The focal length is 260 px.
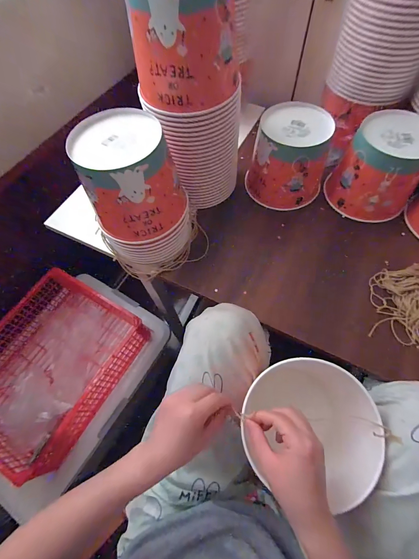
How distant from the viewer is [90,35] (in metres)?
0.804

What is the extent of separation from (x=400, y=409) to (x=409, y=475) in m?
0.066

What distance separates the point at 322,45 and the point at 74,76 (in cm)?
75.2

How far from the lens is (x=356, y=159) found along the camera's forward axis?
0.477 m

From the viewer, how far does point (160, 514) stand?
415 millimetres

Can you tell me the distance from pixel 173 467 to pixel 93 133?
45.1cm

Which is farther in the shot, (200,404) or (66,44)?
(66,44)

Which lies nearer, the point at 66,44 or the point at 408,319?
the point at 408,319

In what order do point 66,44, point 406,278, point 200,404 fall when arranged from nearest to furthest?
point 200,404
point 406,278
point 66,44

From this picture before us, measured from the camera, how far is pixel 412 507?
11.40 inches

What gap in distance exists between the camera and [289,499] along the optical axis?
0.846 ft

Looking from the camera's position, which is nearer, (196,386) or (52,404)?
(196,386)

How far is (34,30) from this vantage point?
28.00 inches

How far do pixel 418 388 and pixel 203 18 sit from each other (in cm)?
54.0

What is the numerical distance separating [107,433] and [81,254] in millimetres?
626

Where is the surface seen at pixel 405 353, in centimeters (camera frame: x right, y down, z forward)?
(31.8, 11.9, 42.0)

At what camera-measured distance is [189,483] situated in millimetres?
403

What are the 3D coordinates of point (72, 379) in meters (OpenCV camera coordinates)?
(-0.453, 0.331, 0.860)

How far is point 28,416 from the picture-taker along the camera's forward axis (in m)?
0.709

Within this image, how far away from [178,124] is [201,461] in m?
0.526

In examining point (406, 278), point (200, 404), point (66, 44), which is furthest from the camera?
point (66, 44)

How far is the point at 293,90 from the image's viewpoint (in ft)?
2.323

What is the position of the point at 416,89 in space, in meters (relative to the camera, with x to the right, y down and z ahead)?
(0.369, -0.338, 0.463)
